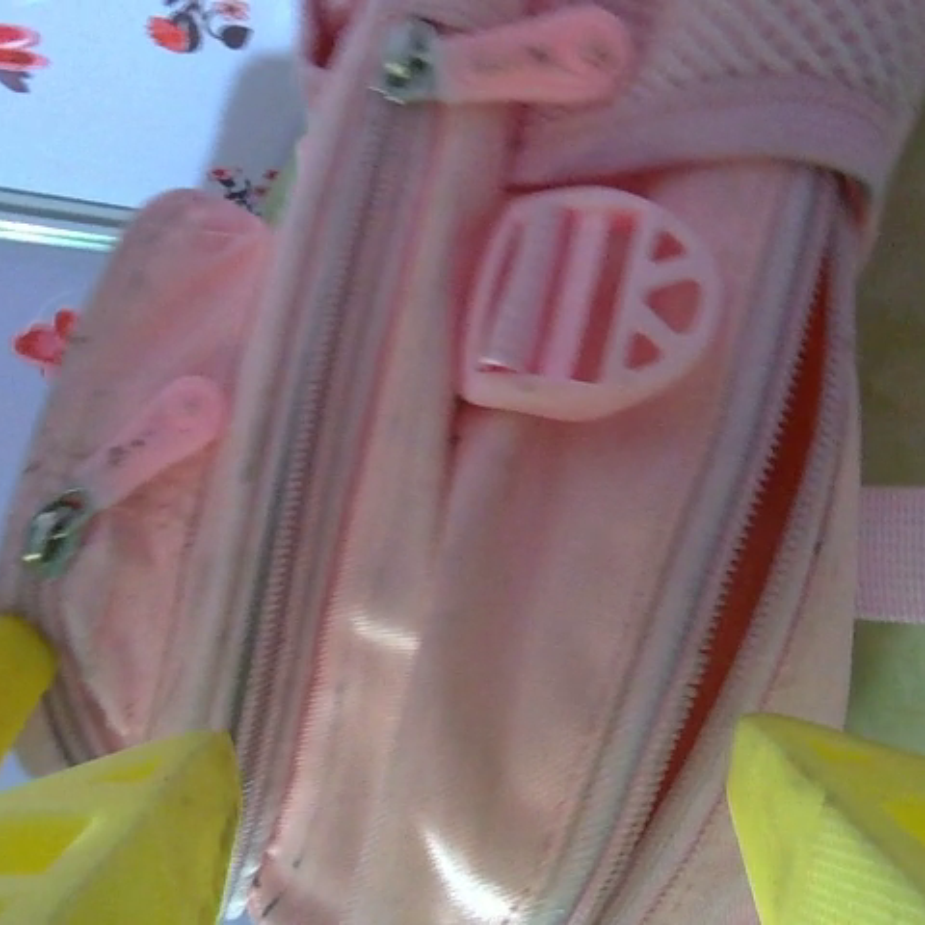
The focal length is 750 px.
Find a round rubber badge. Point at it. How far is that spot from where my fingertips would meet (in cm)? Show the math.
Where the fingertips would meet: at (482, 757), depth ≈ 9.3 cm
Round rubber badge: at (588, 299), depth ≈ 11.3 cm
Ahead = object depth - fingertip depth = 11.3 - 9.3 = 2.0 cm
Right of the fingertips ≈ 1.6 cm
Down from the fingertips ≈ -6.1 cm
Straight-line distance = √(ahead² + right² + down²) = √(2.0² + 1.6² + (-6.1)²) = 6.6 cm
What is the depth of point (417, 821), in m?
0.120
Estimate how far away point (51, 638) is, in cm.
14.5
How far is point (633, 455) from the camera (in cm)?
11.5
